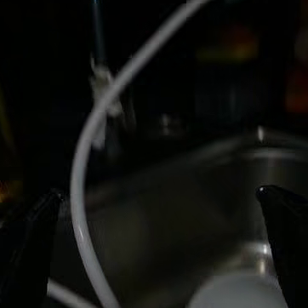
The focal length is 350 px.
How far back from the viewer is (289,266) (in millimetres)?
87

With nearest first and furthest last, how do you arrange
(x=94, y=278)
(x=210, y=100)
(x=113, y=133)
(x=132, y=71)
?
(x=94, y=278)
(x=132, y=71)
(x=113, y=133)
(x=210, y=100)

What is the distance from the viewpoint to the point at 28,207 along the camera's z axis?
9.1cm

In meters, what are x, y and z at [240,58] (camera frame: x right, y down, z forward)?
(0.132, -0.147, 0.538)

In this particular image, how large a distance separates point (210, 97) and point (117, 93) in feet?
0.911

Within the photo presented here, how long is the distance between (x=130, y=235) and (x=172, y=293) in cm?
12.5

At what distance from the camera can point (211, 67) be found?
1.822ft

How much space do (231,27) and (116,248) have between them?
37.1 centimetres

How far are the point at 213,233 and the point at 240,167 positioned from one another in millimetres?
110

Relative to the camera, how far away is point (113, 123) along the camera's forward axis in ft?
1.415

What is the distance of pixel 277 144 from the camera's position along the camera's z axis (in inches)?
21.95

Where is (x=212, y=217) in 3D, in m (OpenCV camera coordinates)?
(0.087, 0.095, 0.529)

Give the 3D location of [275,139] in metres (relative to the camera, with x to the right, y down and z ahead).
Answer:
(0.192, -0.024, 0.563)

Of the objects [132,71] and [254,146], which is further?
[254,146]

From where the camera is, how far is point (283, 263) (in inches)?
3.58

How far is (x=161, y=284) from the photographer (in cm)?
50.5

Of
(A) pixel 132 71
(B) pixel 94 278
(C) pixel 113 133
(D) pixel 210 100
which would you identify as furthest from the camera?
(D) pixel 210 100

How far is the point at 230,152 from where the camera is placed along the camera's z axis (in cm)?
53.1

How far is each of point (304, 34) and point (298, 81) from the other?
0.073m

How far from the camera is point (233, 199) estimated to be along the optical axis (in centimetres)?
54.2

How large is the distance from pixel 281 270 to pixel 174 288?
17.77 inches

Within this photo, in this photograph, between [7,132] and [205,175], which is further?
[205,175]
